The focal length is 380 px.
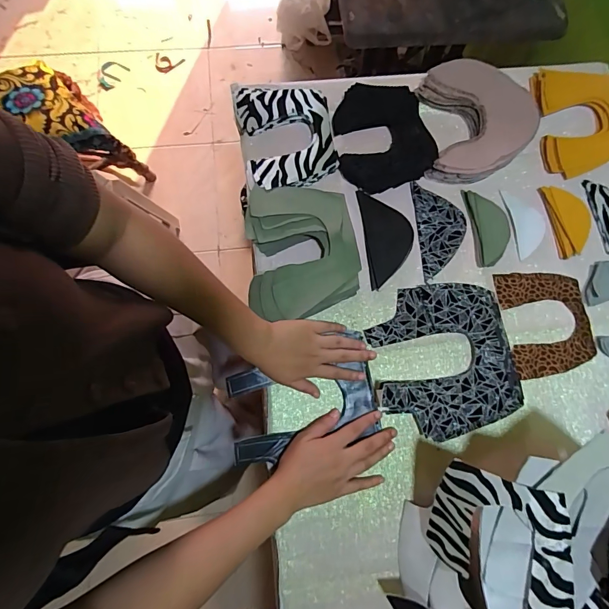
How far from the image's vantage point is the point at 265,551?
1.187 metres

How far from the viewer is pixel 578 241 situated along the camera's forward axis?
0.532 metres

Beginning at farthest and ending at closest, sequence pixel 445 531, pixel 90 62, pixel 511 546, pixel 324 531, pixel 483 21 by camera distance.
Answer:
pixel 90 62 → pixel 483 21 → pixel 324 531 → pixel 445 531 → pixel 511 546

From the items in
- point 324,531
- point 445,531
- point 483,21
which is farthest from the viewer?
point 483,21

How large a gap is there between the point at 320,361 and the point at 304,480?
0.137 meters

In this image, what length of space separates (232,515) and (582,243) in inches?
22.87

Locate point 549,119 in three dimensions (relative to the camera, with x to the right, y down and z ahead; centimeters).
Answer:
(38.6, -29.0, 56.5)

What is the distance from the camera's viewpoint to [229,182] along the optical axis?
1.298 m

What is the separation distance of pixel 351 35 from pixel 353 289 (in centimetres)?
44.4

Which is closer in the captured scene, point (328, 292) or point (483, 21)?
point (328, 292)

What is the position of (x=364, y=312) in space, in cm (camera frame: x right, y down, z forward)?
(8.5, 1.0, 53.2)

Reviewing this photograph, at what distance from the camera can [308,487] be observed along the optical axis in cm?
45.5

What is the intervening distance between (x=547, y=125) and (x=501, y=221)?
186mm

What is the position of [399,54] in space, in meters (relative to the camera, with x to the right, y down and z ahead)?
(0.243, -0.639, 0.933)

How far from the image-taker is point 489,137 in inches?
21.42

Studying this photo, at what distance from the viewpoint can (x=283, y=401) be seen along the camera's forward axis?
519 millimetres

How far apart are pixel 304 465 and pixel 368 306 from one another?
21.7cm

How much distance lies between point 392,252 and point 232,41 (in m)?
1.309

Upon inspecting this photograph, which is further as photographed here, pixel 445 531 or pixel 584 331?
pixel 584 331

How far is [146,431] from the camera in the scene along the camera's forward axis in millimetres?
317

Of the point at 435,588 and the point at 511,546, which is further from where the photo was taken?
the point at 435,588

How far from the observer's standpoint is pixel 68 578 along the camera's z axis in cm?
34.9

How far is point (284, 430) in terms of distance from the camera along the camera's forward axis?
50.7cm
